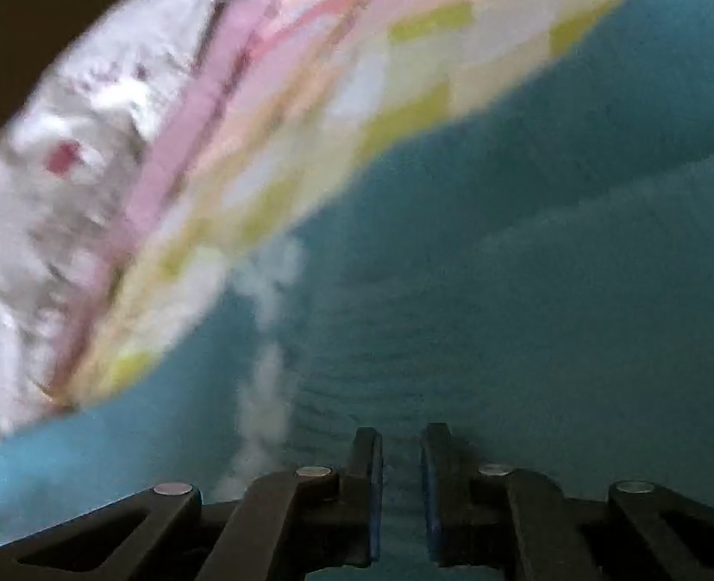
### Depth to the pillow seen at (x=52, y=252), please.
494 mm.

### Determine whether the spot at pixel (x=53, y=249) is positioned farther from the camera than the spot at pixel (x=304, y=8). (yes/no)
No.

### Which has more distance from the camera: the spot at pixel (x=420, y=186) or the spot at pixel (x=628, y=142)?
The spot at pixel (x=420, y=186).

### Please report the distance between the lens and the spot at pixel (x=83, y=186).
533 mm.

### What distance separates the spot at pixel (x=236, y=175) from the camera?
463 mm.

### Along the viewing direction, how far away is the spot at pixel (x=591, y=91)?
192 mm.

